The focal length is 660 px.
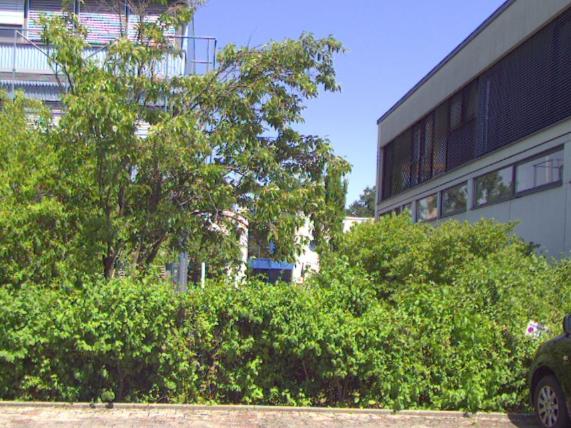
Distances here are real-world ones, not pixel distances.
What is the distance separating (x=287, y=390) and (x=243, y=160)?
13.4ft

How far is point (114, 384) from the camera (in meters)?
7.70

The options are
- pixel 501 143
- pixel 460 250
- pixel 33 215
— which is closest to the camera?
pixel 33 215

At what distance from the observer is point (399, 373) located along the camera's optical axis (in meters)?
8.17

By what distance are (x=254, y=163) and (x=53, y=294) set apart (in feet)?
14.8

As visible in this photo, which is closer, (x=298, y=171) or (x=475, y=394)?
(x=475, y=394)

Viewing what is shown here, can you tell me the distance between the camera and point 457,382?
8.11 metres

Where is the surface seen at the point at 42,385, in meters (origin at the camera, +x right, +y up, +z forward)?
(-2.93, -1.98, 7.53)

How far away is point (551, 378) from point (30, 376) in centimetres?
574

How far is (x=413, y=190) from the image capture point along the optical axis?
27371 millimetres

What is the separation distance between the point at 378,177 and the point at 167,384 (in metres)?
26.8

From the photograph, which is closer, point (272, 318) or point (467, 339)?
point (272, 318)

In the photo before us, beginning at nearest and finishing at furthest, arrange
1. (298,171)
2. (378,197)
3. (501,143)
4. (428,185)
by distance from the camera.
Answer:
1. (298,171)
2. (501,143)
3. (428,185)
4. (378,197)

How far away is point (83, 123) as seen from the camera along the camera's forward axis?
8.14m

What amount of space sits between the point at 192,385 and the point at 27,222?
2.98 metres

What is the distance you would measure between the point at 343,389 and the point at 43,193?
16.0 feet

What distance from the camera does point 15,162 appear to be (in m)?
8.38

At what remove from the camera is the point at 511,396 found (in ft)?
27.3

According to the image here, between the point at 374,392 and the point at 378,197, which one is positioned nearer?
the point at 374,392

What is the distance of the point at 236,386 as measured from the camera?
7.76 meters

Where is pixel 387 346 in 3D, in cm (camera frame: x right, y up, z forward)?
(124, -157, 817)

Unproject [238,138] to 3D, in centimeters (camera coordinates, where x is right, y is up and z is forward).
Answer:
(-83, 124, 1139)

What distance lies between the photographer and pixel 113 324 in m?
7.39
